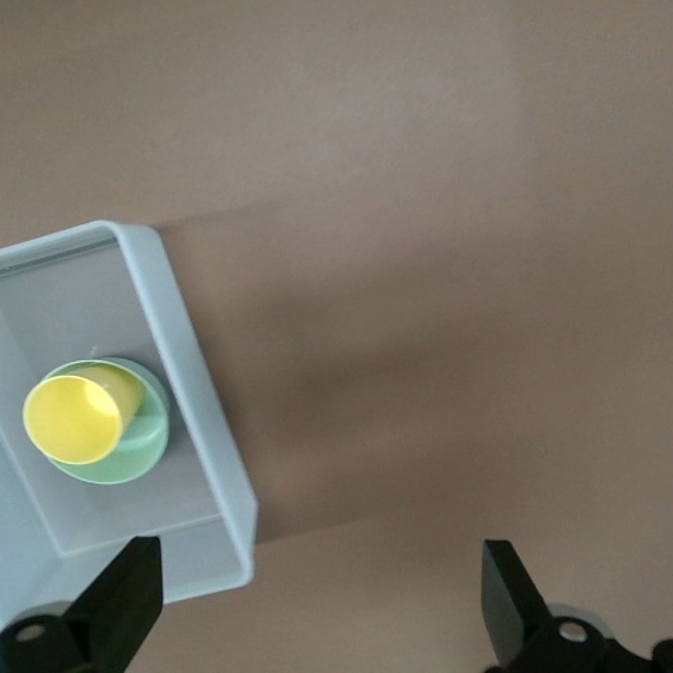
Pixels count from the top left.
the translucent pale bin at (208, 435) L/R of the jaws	left
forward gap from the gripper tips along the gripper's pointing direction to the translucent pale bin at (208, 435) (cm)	28
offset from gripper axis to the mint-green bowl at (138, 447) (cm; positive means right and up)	-19, -6
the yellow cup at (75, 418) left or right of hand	left
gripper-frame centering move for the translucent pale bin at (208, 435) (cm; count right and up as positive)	-11, -4
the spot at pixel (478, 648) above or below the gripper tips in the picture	below
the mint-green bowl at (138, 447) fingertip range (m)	0.38
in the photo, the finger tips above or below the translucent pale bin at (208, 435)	below
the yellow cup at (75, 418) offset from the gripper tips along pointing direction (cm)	27
